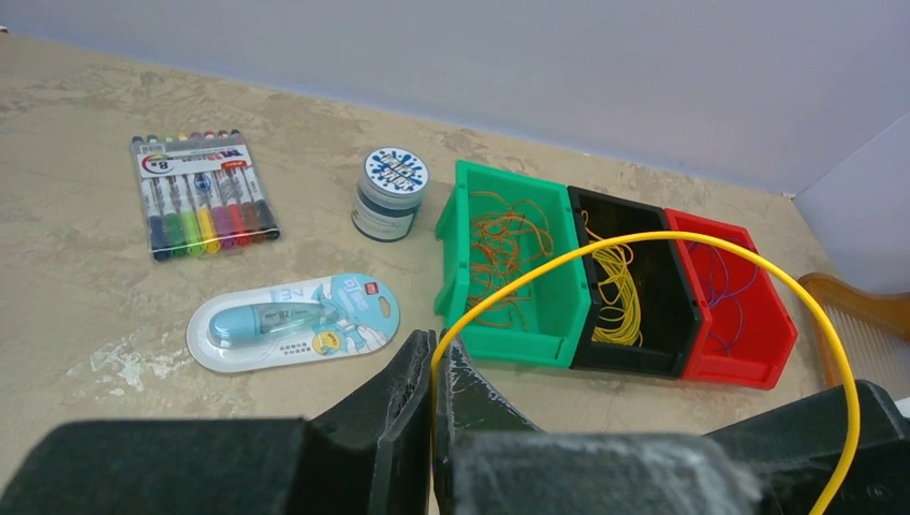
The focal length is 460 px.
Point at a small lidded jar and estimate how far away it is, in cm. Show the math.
Location: (390, 193)
Edge pixels: (379, 240), (401, 148)
Size in pixels = √((401 - 379)² + (240 - 148)²) = 95 px
Real size ≈ 9.1 cm
Depth = focal length · real size / size in pixels = 460 · 9.1 / 95 = 44.1 cm
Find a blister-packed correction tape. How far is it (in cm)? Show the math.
Location: (292, 322)
Edge pixels: (187, 341), (398, 306)
Size in pixels = √((398 - 187)² + (341 - 306)²) = 214 px
Real size ≈ 16.9 cm
Depth = focal length · real size / size in pixels = 460 · 16.9 / 214 = 36.3 cm
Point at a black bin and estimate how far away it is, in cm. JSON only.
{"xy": [655, 322], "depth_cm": 48.3}
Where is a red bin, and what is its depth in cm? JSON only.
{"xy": [751, 359], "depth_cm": 49.6}
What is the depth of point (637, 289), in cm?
51.7
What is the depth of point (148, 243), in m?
0.38
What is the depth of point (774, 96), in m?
0.62
